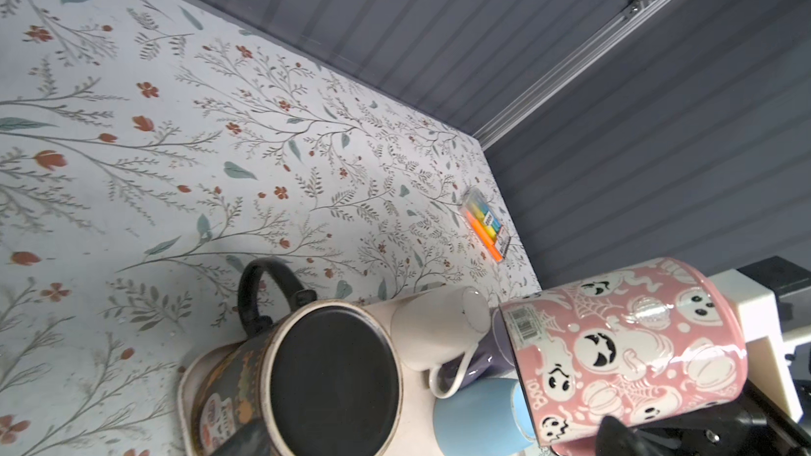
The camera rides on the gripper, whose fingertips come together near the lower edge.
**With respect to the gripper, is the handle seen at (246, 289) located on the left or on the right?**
Left

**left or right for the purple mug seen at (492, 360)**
Right

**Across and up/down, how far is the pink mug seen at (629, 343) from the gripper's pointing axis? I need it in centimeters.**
Right by 10.7 centimeters, down by 3.5 centimeters

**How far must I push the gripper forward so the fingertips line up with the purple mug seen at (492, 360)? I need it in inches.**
9.4 inches

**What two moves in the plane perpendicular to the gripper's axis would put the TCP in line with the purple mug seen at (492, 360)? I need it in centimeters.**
Right by 7.7 centimeters, down by 20.7 centimeters

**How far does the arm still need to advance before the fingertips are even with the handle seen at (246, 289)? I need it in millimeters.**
171 millimeters

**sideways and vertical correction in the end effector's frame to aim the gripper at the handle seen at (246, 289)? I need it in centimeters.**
Left by 15.1 centimeters, down by 6.3 centimeters

